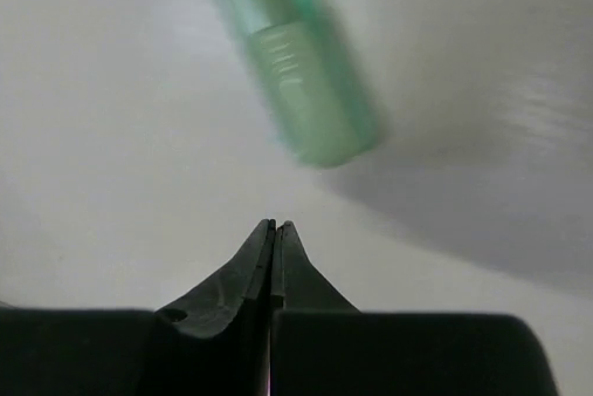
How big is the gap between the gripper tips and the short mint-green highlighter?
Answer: 2.5 in
